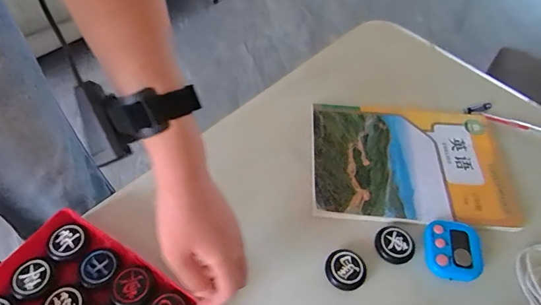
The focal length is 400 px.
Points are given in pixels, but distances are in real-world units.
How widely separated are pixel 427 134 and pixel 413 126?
0.021 metres

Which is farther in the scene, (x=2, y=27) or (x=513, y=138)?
(x=513, y=138)

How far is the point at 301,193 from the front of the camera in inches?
19.97

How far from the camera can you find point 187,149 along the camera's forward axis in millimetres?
331

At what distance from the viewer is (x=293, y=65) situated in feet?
4.320

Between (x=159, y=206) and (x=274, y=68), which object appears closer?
(x=159, y=206)

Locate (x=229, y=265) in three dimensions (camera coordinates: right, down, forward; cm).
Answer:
(-3.6, 9.8, 35.0)

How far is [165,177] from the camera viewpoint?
1.085 feet

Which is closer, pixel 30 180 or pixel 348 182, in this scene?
pixel 30 180

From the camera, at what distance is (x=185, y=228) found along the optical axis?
0.333m

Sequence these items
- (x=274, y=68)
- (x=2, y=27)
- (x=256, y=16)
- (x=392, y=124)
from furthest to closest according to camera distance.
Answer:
1. (x=256, y=16)
2. (x=274, y=68)
3. (x=392, y=124)
4. (x=2, y=27)

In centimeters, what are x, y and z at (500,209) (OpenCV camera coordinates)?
(28.3, 7.0, 49.5)

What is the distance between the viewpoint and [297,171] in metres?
0.530

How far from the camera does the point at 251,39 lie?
1.424 meters

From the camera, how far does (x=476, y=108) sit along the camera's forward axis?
24.16 inches

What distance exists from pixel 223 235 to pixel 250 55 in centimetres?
110.8

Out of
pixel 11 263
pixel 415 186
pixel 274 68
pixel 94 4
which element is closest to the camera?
pixel 94 4

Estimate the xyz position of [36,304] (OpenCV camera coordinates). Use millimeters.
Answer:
(-236, 153, 406)

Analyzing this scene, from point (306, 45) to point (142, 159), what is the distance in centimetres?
66.5

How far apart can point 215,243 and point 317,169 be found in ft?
0.693

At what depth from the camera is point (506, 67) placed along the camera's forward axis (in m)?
1.028

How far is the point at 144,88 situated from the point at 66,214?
0.230 m

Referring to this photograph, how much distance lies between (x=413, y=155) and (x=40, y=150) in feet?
1.492
